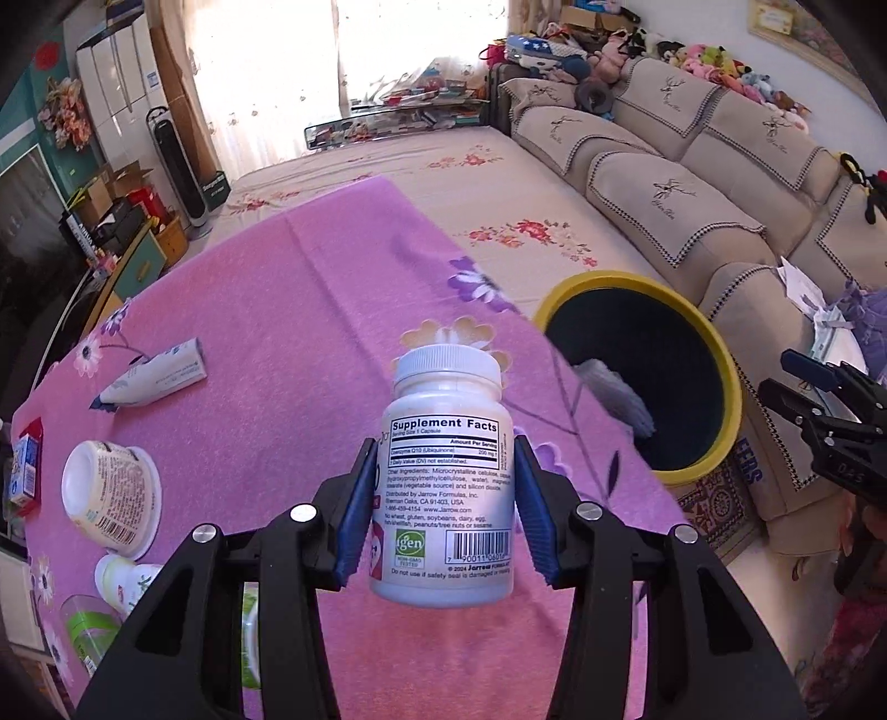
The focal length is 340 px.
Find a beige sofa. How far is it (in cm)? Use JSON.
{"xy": [693, 194], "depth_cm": 83.5}
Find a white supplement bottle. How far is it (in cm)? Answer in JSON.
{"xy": [444, 482], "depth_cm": 8.8}
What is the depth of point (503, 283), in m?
0.99
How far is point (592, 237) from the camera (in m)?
1.13
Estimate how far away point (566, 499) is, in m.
0.08
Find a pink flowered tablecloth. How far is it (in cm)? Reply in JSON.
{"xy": [289, 288], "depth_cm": 25.9}
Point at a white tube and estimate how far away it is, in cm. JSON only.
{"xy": [156, 377], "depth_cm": 19.5}
